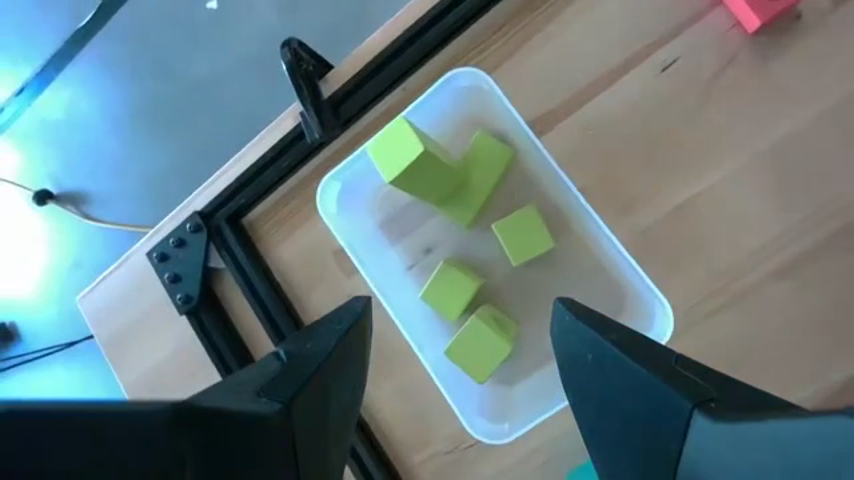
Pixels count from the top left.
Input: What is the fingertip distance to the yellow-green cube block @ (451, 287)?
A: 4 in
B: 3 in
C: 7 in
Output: C
